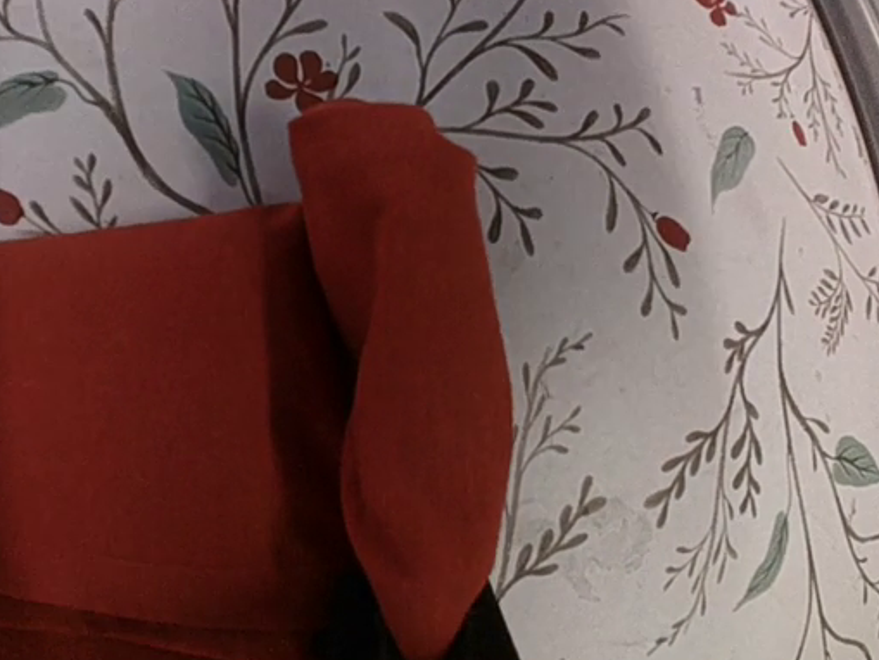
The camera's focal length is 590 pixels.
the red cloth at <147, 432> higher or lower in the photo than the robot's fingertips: higher
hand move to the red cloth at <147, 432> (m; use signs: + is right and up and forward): -0.04, 0.03, 0.01
